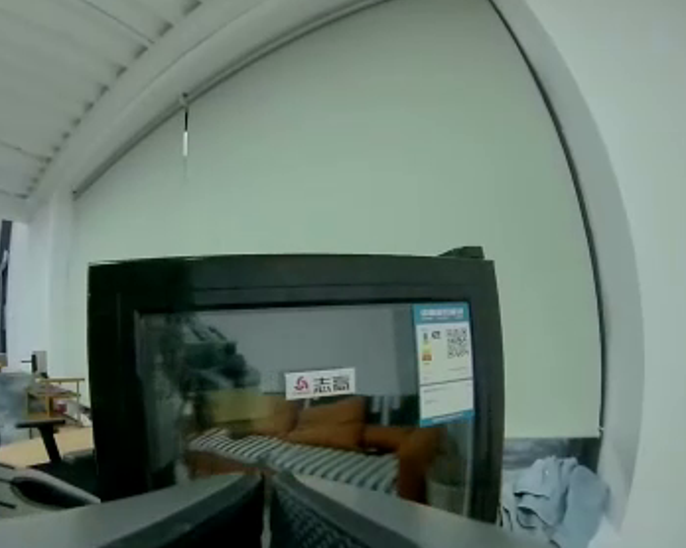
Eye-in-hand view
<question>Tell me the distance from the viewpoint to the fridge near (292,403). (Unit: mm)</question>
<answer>225 millimeters, roughly.</answer>
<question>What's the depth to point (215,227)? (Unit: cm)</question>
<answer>141.1 centimeters.</answer>
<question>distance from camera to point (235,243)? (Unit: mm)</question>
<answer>Approximately 1349 millimeters.</answer>
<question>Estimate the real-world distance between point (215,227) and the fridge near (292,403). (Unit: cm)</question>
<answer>Straight line: 137.1 centimeters.</answer>
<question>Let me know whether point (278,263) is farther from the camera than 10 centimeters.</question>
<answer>Yep.</answer>
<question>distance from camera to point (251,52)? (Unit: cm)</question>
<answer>148.0 centimeters or so.</answer>
